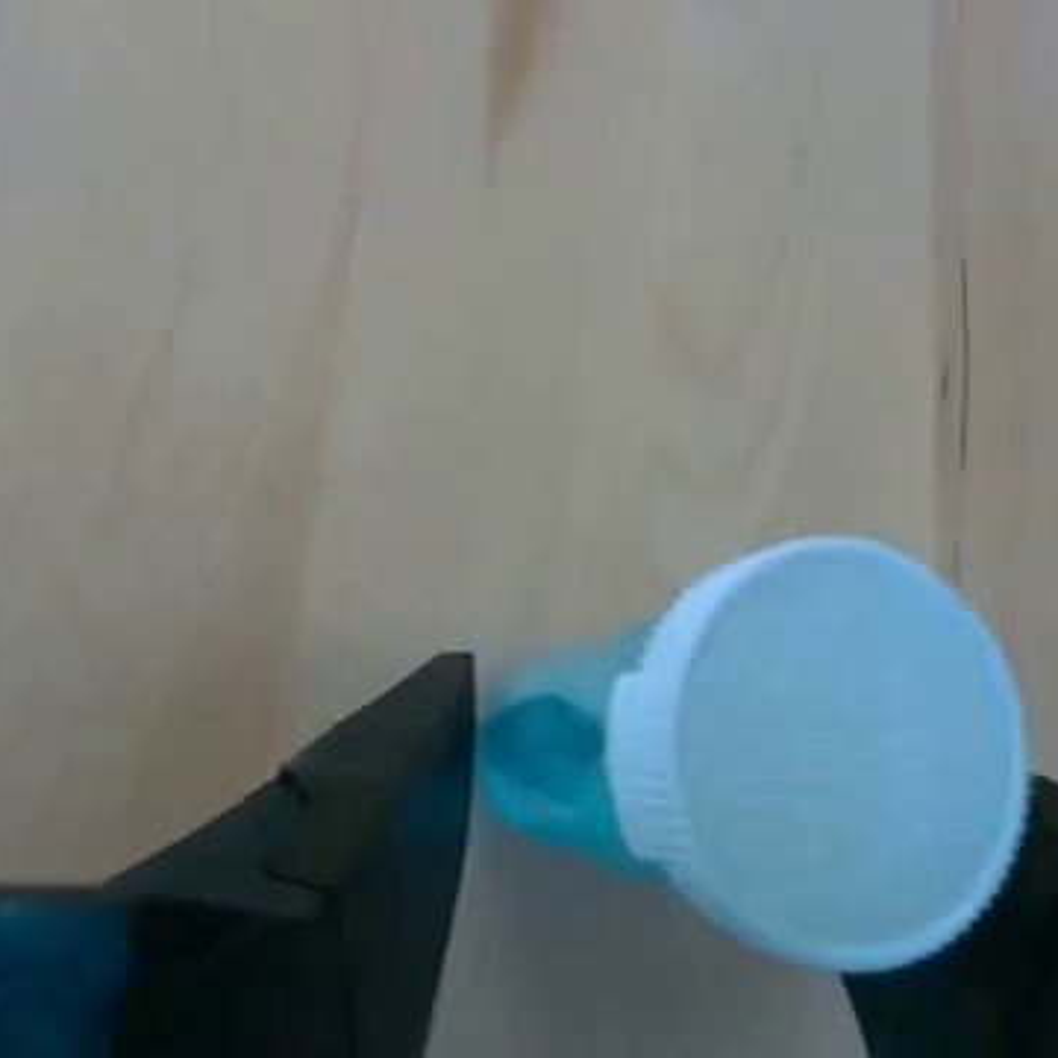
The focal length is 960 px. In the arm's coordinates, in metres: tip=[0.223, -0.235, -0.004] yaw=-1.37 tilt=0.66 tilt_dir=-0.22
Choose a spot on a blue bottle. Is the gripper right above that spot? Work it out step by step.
Blue bottle: at (815, 747)
Going straight down, the gripper lands at: (644, 702)
Gap right in the image ~ -0.008 m, after correcting for the viewing angle (in raw pixels, the point is right of the landing spot)
Gap up in the image ~ -0.006 m
Image right, in the arm's axes = (cos(yaw), sin(yaw)) = (cos(-1.37), sin(-1.37)) = (0.199, -0.980)
Image up, in the arm's axes = (-sin(yaw), cos(yaw)) = (0.980, 0.199)
Move = gap right * image right + gap up * image up = -0.008 * (0.199, -0.980) + (-0.006) * (0.980, 0.199) = (-0.007, 0.007) m
Target = tip + move = (0.223, -0.235) + (-0.007, 0.007) = (0.216, -0.228) m
Length of the move = sqrt((-0.007)**2 + 0.007**2) = 0.010 m
Lined up (within 0.02 m)? 0.010 < 0.02, so yes
